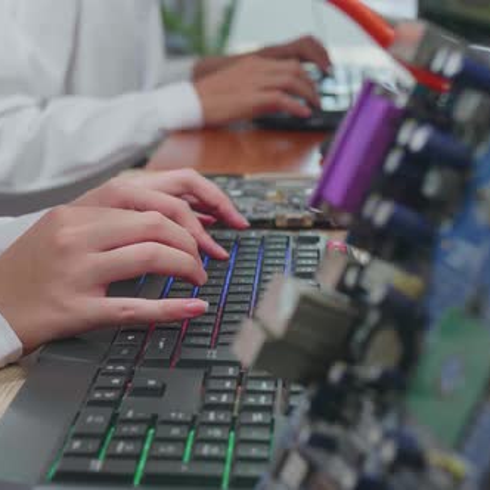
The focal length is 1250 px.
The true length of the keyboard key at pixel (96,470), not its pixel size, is 3 centimetres.
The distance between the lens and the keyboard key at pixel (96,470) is 56 centimetres.
